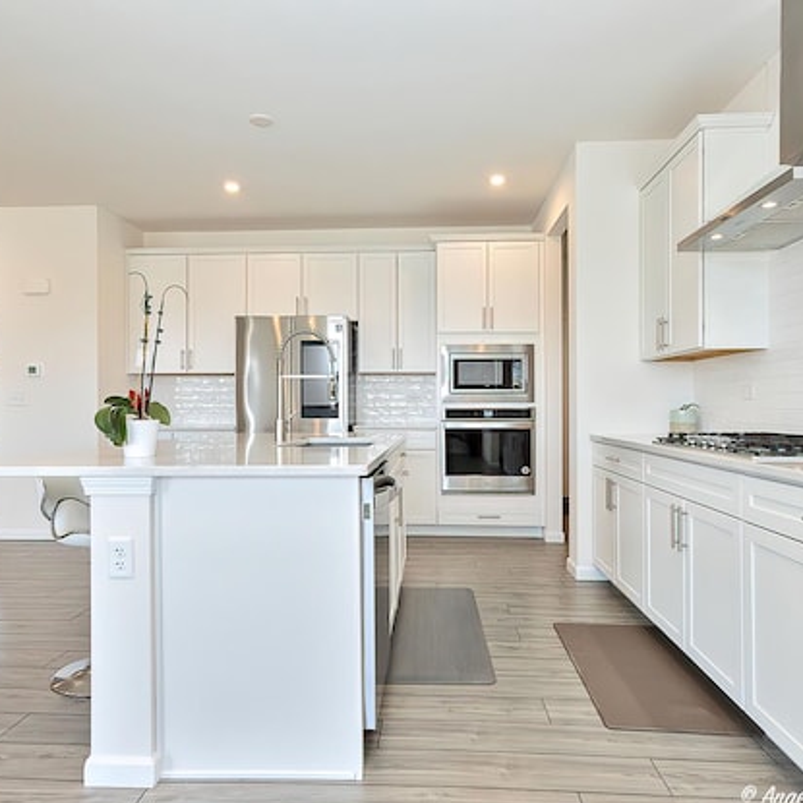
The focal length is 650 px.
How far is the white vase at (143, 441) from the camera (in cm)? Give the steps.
Opposite edges: (141, 418), (141, 459)
True size ≈ 13.2 cm
Size in the image = 459 − 418 = 41 px
Distance = focal length × true size ÷ size in the image = 650 × 13.2 ÷ 41 = 209.3 cm
